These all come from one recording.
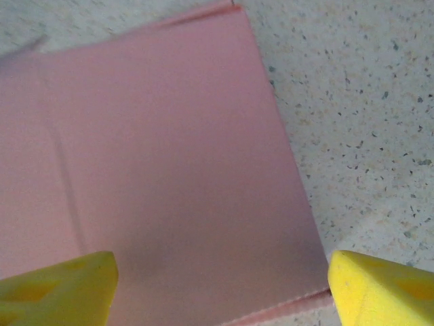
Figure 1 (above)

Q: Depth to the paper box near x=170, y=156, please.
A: Approximately 12.1cm.
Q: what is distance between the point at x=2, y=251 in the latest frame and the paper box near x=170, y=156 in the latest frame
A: Approximately 8.2cm.
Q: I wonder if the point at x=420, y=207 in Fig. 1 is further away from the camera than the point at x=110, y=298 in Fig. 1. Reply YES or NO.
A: YES.
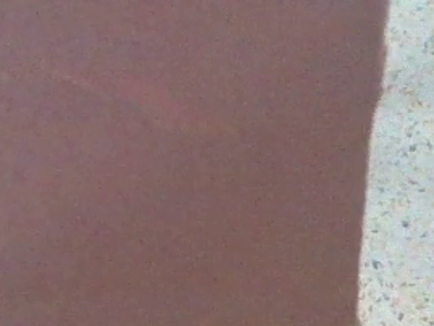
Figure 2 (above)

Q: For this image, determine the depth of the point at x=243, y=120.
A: Approximately 5.4cm.
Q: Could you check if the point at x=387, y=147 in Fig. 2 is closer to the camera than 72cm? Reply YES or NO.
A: YES.
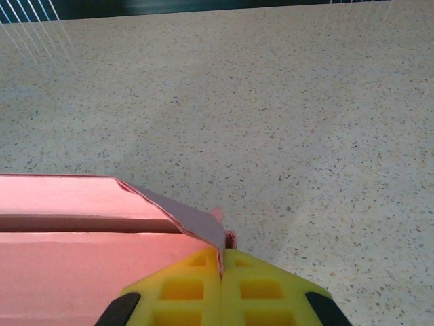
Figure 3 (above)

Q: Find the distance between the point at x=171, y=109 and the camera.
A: Approximately 31.2cm.
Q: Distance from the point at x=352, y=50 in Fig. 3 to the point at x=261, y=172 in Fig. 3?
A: Approximately 26.2cm.
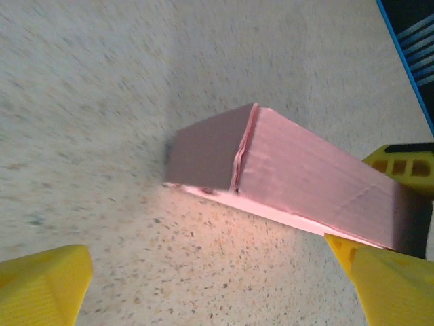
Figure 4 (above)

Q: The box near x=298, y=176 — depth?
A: Approximately 11.9cm.
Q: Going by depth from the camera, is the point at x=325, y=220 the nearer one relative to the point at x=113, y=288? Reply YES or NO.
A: YES.
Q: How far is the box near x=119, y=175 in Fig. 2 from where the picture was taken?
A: Approximately 5.2cm.
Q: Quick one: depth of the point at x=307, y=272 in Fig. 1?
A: Approximately 11.2cm.
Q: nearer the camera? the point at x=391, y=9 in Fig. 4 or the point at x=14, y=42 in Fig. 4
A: The point at x=14, y=42 in Fig. 4.
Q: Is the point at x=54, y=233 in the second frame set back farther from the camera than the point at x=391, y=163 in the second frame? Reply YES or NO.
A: NO.
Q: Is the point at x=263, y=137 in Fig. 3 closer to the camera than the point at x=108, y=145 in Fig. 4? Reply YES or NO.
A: NO.
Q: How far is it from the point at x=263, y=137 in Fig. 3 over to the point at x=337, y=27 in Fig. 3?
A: Approximately 27.7cm.
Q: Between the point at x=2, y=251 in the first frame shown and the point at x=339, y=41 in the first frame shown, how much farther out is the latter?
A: Approximately 5.8cm.
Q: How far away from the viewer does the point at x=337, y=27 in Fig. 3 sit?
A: Approximately 41.8cm.
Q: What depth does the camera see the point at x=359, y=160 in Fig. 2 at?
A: Approximately 5.6cm.
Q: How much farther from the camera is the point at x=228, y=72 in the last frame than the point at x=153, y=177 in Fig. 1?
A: 14.5cm.
